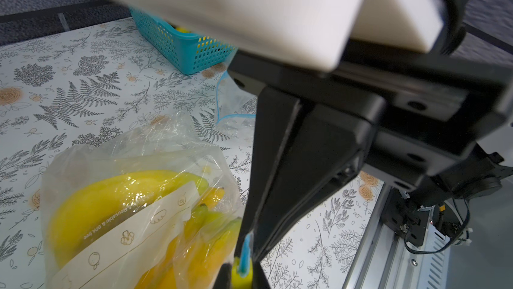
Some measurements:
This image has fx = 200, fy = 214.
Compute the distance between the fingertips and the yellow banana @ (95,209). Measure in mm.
around 156 millimetres
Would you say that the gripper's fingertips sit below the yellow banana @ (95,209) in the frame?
yes
